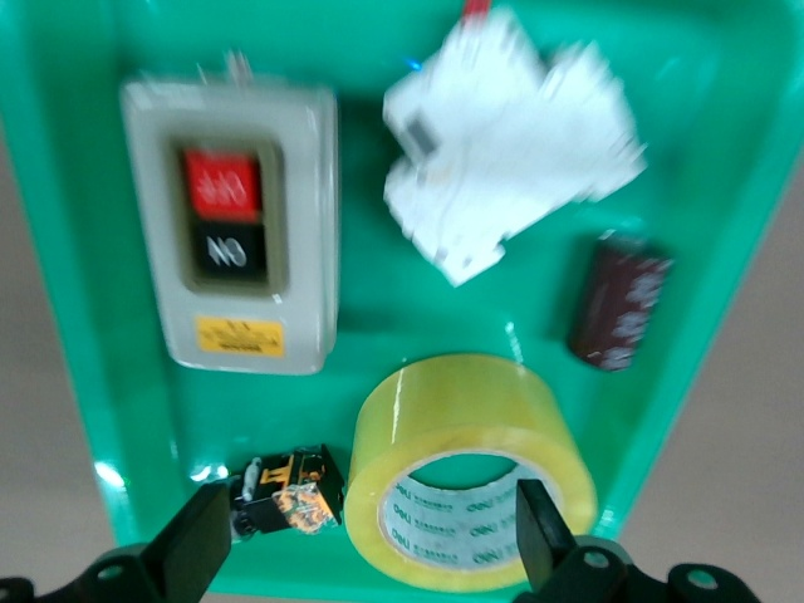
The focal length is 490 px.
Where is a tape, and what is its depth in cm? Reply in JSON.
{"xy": [472, 484], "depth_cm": 27.5}
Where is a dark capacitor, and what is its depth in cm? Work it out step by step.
Location: (618, 302)
Opposite edges: (589, 363), (639, 240)
Apparent size = sqrt((639 - 589)^2 + (363 - 240)^2) = 133 px
Actual size ≈ 5.4 cm
Distance = focal length * actual size / apparent size = 490 * 5.4 / 133 = 19.9 cm
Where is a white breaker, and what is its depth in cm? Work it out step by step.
Location: (503, 158)
Opposite edges: (443, 44), (547, 215)
Apparent size = sqrt((547 - 443)^2 + (215 - 44)^2) = 200 px
Actual size ≈ 6.3 cm
Distance = focal length * actual size / apparent size = 490 * 6.3 / 200 = 15.4 cm
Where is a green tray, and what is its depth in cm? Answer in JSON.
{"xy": [377, 325], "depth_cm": 22.6}
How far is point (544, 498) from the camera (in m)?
0.13
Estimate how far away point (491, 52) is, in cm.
14.4
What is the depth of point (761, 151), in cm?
15.9
